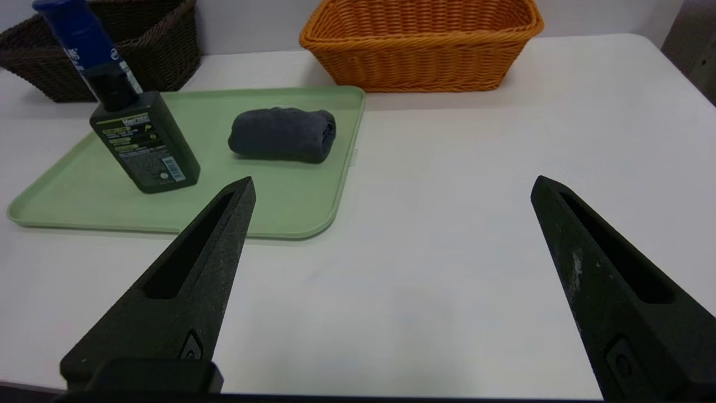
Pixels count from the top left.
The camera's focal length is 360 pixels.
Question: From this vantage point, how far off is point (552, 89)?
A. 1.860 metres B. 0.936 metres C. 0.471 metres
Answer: C.

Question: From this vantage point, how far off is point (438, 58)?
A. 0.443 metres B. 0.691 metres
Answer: A.

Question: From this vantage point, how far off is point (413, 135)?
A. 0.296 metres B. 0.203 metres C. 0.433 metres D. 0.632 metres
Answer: C.

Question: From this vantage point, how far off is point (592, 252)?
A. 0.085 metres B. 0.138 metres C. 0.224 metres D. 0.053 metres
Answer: A.

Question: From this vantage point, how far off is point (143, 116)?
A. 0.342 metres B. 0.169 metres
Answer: A.

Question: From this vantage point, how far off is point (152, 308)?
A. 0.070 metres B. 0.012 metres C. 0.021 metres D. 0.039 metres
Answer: A.

